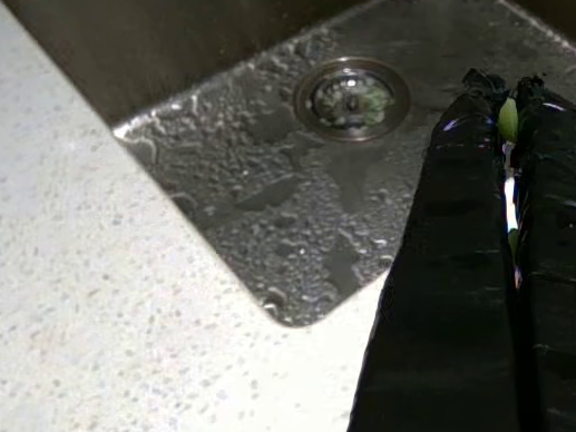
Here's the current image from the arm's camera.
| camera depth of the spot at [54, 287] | 351 millimeters |
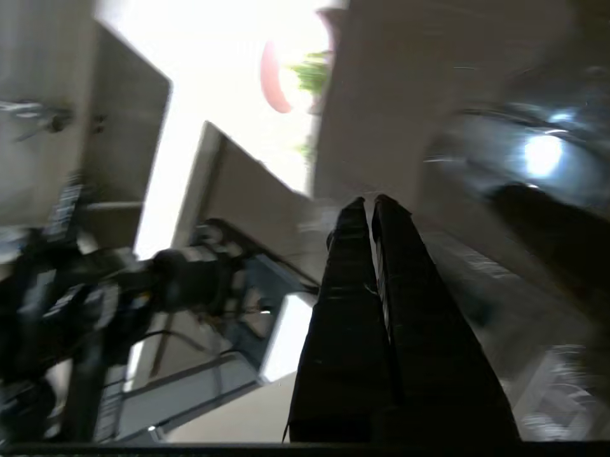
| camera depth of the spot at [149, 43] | 796 millimeters |
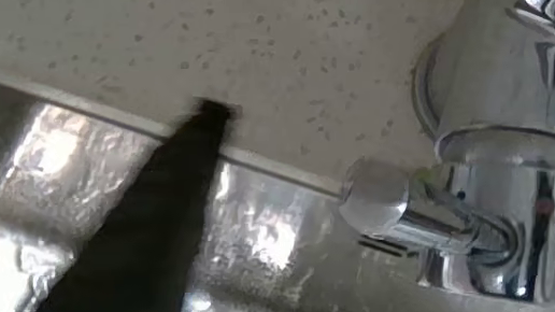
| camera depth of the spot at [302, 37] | 238 millimeters |
